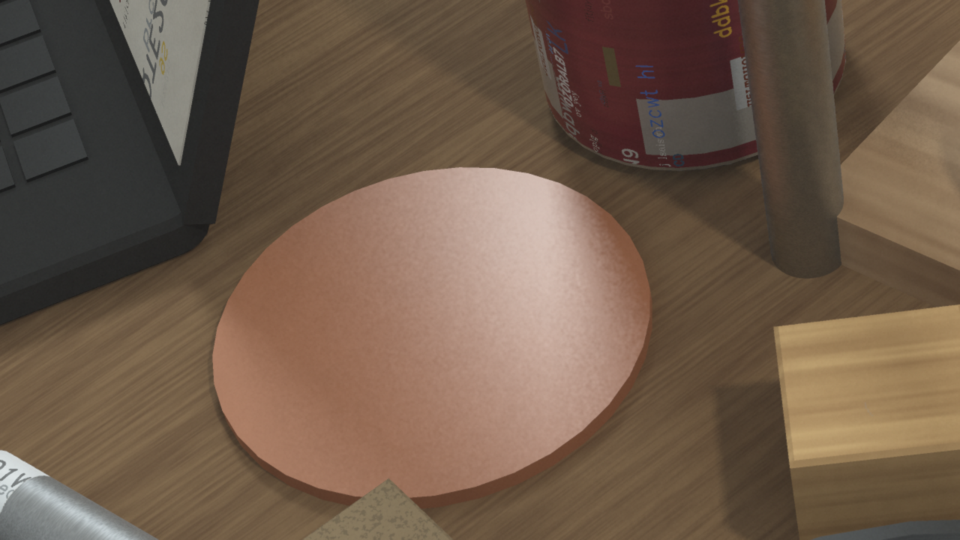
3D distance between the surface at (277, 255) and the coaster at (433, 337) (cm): 5.0
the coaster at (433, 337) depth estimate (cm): 51.4
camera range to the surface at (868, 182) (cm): 50.7
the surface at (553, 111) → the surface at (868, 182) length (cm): 8.6
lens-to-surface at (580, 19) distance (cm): 51.3
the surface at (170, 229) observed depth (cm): 54.5
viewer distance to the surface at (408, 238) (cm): 53.7
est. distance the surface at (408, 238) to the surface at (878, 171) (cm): 11.0
